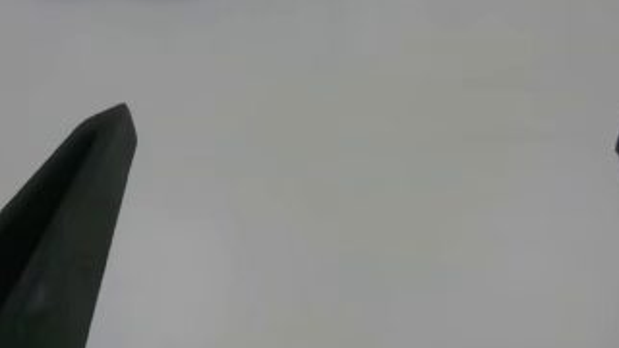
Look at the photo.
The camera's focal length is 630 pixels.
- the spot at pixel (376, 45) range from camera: 39.1 cm
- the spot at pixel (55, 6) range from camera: 43.5 cm
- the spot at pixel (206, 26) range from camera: 41.1 cm
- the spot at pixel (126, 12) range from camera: 42.8 cm
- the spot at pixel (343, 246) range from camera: 28.1 cm
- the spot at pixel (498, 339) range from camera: 24.7 cm
